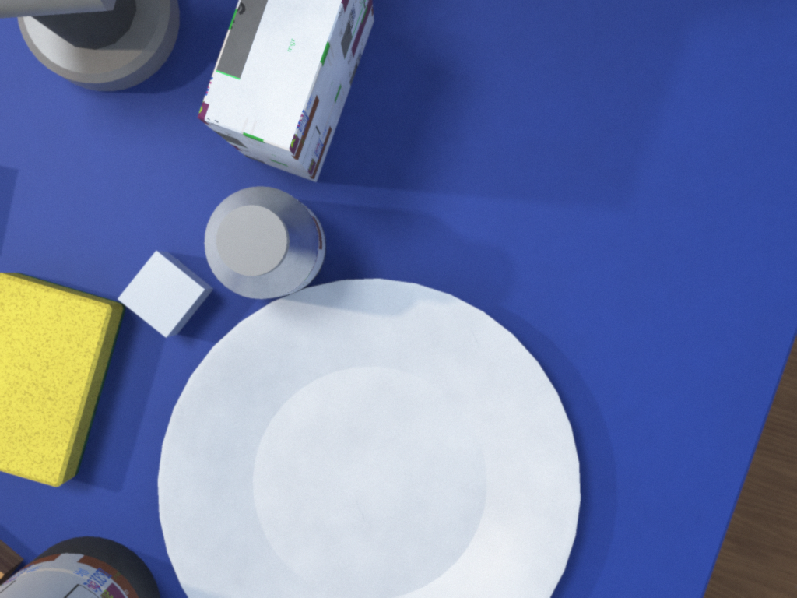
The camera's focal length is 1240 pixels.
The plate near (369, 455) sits 642 mm from the camera.
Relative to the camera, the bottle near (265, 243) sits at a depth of 525 mm.
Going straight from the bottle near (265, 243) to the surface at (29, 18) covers 187 mm.
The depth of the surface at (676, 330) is 646 mm.
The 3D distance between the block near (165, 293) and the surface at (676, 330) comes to 263 mm.
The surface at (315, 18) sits 478 mm from the camera.
